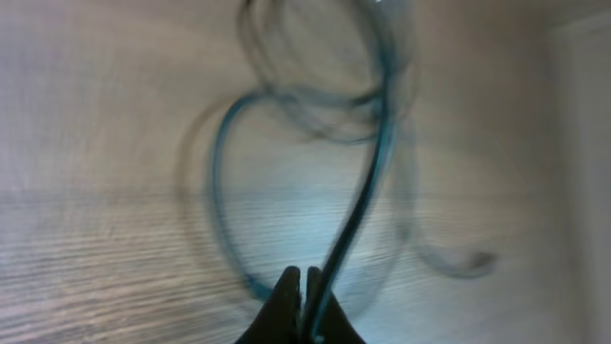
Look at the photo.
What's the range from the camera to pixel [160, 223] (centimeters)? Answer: 14.5
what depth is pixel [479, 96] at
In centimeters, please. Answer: 35.1
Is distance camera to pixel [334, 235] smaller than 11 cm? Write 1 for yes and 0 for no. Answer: 0
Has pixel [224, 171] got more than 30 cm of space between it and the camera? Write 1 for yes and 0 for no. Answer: 0
